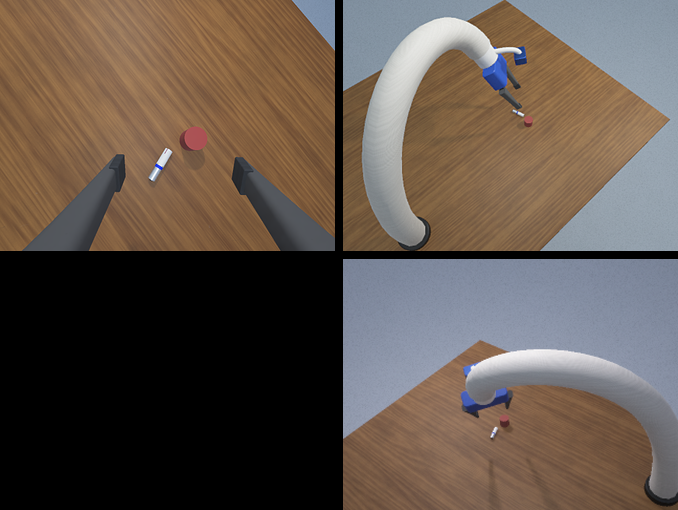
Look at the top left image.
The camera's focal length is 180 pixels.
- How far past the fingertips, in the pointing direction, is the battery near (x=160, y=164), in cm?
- Approximately 7.9 cm
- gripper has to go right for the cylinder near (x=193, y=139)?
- Yes
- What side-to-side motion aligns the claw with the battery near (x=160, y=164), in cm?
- 1.9 cm left
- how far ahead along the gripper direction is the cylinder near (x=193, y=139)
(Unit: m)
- Approximately 0.085 m
